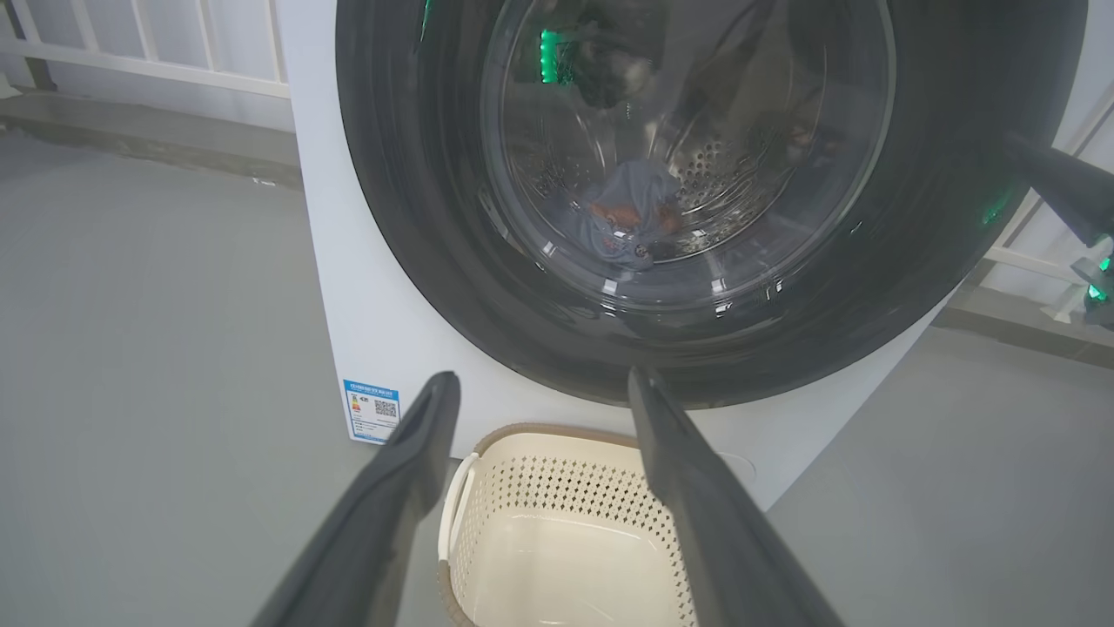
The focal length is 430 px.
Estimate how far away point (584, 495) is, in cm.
52.7
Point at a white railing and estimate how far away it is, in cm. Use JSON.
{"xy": [257, 88], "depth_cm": 99.9}
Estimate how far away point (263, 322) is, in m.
0.710
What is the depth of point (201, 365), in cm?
61.8
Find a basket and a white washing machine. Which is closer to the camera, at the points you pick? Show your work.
Basket: at (559, 551), depth ≈ 51.2 cm
White washing machine: at (802, 118), depth ≈ 30.3 cm
Comparison: 30.3 < 51.2
Answer: white washing machine
